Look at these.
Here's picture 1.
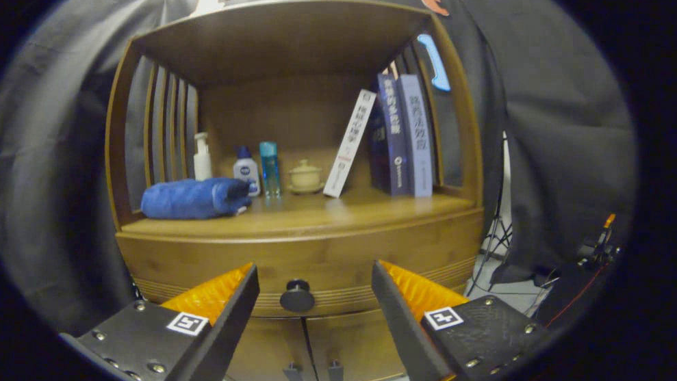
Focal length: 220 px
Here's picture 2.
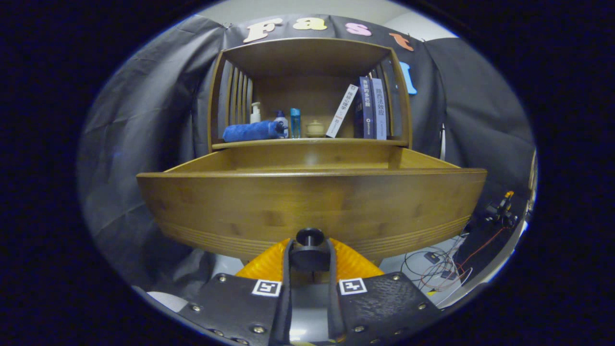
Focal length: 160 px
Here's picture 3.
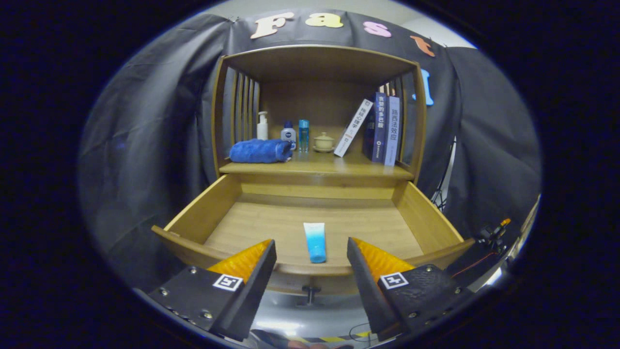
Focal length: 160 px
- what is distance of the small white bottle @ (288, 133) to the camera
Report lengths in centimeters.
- approx. 59.4 centimeters
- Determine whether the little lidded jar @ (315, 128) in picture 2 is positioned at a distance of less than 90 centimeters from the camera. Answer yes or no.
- yes
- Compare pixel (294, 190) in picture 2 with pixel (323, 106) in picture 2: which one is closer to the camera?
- pixel (294, 190) in picture 2
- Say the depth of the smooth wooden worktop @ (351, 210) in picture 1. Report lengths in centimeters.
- approx. 32.1 centimeters
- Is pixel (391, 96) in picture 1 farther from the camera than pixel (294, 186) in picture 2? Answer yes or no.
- yes
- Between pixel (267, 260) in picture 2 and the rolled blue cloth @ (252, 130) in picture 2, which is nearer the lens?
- pixel (267, 260) in picture 2
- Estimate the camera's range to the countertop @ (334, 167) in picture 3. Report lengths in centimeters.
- approx. 40.8 centimeters
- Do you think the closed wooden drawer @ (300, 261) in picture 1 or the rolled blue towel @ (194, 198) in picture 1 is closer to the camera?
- the closed wooden drawer
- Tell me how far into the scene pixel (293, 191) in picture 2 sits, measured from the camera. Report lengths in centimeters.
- approx. 13.5 centimeters
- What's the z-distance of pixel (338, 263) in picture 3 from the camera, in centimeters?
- approx. 25.2 centimeters
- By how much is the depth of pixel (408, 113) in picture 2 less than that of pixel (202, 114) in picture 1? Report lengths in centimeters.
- 18.5 centimeters
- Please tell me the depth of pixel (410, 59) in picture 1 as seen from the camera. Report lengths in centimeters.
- approx. 37.8 centimeters
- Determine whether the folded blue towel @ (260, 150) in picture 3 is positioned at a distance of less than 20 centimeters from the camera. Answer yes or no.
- no
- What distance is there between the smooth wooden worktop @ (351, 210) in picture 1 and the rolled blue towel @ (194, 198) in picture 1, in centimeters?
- approx. 22.9 centimeters
